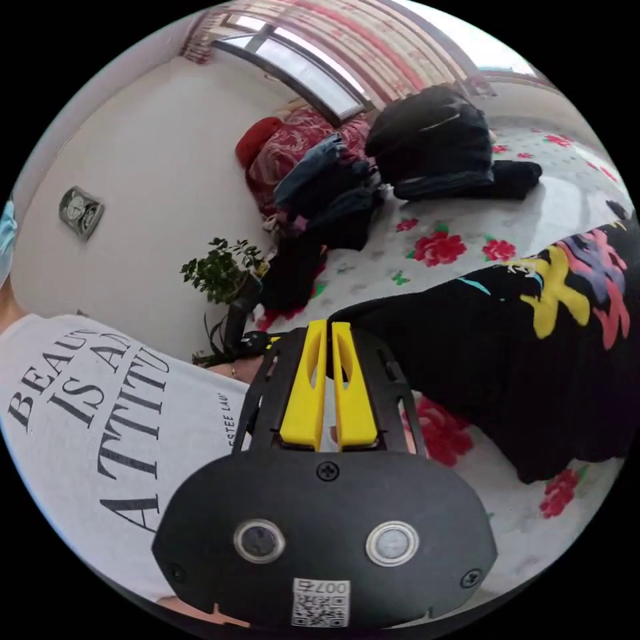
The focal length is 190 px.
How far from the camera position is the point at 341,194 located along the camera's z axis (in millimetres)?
690

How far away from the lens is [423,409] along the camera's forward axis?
310 mm

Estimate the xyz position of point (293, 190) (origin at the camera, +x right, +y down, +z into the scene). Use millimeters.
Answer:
(-119, -610, 703)

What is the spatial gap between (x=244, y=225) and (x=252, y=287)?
0.810 metres

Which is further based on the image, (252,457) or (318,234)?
(318,234)

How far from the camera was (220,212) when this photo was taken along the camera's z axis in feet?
4.117

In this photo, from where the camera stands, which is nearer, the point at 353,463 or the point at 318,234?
the point at 353,463

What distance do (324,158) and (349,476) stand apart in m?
0.876

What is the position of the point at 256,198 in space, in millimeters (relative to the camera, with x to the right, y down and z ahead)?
(-558, -1129, 1365)

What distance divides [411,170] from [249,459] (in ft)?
2.597

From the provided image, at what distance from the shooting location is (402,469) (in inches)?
1.65

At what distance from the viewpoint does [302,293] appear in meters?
0.778

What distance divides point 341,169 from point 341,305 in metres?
0.573

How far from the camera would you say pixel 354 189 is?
2.147ft

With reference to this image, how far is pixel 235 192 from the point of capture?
1263 millimetres

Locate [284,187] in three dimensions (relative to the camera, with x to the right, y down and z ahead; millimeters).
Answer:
(-161, -638, 706)

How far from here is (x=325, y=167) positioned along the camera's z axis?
600mm

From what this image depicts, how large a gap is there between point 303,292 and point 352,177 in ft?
1.756

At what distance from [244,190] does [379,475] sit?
1880mm

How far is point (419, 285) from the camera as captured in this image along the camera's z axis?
1.514 feet
